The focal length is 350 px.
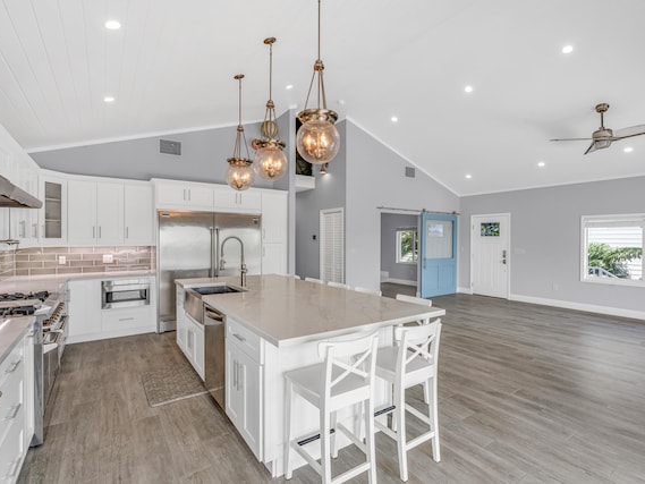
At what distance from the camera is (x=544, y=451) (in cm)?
232

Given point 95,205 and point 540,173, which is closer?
point 95,205

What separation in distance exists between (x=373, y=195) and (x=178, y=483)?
6.10 metres

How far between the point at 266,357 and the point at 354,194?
534cm

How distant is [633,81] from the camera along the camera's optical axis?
4141 millimetres

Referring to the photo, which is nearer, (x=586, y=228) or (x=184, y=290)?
(x=184, y=290)

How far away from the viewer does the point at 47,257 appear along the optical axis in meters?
5.03

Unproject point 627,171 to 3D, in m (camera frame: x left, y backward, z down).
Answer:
(-5.52, -6.12, -1.27)

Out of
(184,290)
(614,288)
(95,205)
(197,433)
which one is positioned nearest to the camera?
(197,433)

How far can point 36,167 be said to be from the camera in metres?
4.33

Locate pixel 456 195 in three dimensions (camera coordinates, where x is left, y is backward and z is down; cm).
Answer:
(-350, -903, -121)

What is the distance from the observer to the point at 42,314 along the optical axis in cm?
246

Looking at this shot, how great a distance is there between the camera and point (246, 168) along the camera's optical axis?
3.89 m

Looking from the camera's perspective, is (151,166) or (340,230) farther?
(340,230)

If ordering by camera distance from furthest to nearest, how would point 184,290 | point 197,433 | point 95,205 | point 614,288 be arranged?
point 614,288 → point 95,205 → point 184,290 → point 197,433

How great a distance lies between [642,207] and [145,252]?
28.3ft

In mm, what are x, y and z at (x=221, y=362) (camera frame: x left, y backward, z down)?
(765, -2712, 917)

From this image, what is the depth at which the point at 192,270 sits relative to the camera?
214 inches

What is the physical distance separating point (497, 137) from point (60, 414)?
693 cm

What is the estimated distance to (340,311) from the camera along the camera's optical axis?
8.33 ft

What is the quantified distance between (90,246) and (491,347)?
5771 millimetres

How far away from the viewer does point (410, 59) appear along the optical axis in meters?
4.78

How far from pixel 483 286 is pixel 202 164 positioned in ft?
23.0
